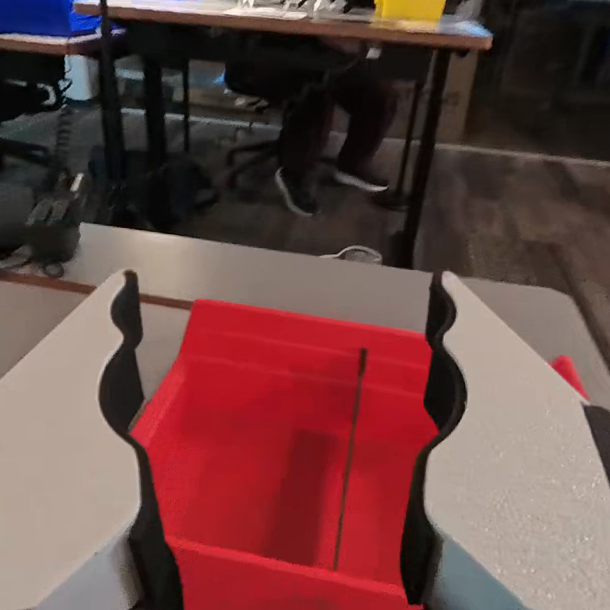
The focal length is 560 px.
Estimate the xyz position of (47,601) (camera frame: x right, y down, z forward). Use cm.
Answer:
(-2.9, 3.3, 6.1)

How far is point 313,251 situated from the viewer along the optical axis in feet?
7.757

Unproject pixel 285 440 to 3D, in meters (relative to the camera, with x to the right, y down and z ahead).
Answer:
(-0.017, 0.111, 0.451)

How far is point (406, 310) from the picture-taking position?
2.125ft

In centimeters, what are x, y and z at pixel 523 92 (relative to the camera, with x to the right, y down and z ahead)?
(139.4, -136.0, 372.0)

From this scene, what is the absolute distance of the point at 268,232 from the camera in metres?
2.484

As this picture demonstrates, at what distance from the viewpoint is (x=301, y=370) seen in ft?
1.459

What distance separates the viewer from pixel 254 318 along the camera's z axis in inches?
17.02

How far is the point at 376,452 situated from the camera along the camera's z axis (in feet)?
1.471

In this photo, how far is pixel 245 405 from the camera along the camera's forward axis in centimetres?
46.6

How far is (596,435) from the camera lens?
0.086 meters

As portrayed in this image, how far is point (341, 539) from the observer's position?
1.224ft
